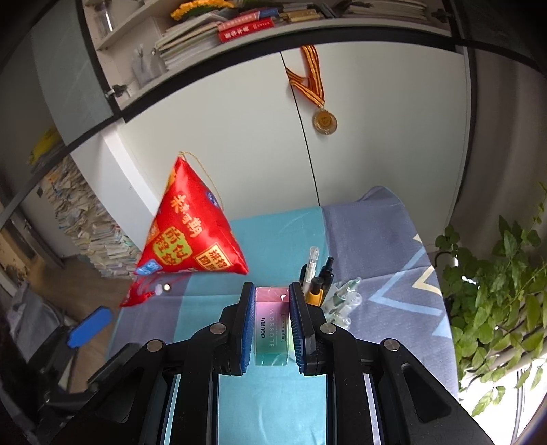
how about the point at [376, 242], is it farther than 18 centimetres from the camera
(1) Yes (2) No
1
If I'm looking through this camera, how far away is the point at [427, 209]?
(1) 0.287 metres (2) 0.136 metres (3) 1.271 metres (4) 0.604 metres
4
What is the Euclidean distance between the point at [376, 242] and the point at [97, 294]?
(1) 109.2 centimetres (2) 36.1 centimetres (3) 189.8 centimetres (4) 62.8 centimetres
3
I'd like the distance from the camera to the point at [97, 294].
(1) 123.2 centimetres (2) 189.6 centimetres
1
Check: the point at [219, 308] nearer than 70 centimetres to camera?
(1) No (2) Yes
2
